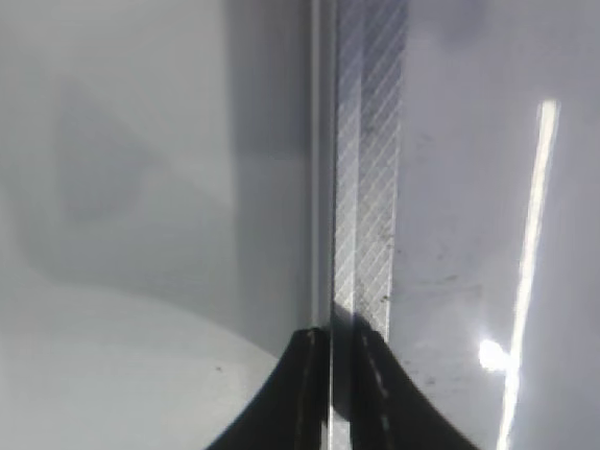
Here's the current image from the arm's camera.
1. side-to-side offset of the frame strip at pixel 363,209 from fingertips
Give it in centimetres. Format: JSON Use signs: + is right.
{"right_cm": 0.5}
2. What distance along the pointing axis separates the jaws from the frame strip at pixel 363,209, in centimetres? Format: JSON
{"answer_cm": 0.7}
